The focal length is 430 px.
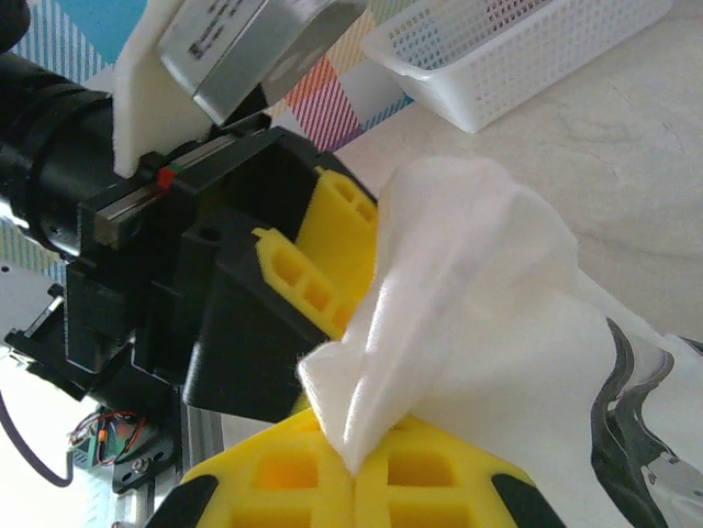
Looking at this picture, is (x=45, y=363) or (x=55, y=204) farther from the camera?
(x=45, y=363)

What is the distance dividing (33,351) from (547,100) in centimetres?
57.3

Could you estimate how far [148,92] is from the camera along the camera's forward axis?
0.115m

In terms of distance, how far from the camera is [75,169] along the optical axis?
0.437ft

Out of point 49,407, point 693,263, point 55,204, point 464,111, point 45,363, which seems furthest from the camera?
point 49,407

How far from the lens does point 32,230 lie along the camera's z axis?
0.143 metres

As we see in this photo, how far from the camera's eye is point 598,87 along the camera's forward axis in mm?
473

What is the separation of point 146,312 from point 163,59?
69 millimetres

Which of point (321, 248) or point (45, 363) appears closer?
point (321, 248)

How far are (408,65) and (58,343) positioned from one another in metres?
0.440

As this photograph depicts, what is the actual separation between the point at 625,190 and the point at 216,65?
0.372 metres

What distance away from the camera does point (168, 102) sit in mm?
124

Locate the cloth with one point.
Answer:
(473,276)

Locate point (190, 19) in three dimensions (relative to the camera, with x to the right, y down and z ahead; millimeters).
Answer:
(-37, -58, 102)

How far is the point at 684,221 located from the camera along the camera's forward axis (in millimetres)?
320

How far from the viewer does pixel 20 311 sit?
345mm

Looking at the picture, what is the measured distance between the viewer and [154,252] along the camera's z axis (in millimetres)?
125

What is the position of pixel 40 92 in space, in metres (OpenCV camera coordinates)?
(-0.100, -0.057, 0.140)
